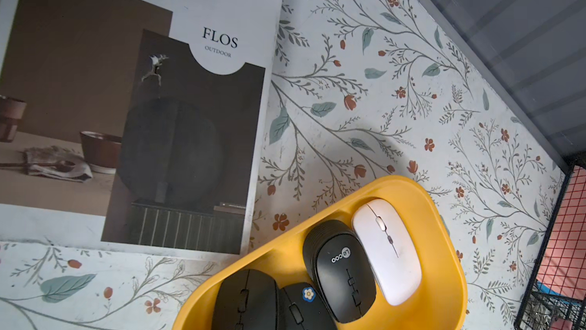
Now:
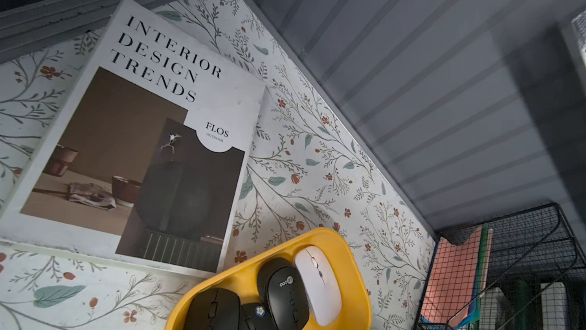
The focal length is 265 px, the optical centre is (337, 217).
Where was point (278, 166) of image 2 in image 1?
[324, 86]
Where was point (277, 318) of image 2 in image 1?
[331, 301]
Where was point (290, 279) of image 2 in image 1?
[346, 251]
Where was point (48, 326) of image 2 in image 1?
[64, 322]
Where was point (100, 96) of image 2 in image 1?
[39, 12]
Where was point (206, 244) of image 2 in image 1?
[222, 216]
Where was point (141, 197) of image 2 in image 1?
[124, 158]
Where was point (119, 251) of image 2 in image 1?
[105, 237]
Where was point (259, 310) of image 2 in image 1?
[307, 292]
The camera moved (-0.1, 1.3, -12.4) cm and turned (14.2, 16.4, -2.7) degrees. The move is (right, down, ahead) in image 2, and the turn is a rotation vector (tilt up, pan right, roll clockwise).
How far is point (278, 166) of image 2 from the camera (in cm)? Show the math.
Match in image 1: (324, 86)
Lens distortion: small, but non-square pixels can throw off triangulation
Depth by eye ≈ 42.5 cm
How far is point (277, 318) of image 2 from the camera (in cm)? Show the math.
Match in image 1: (331, 301)
Lens distortion: small, but non-square pixels can throw off triangulation
Depth by eye ≈ 33.9 cm
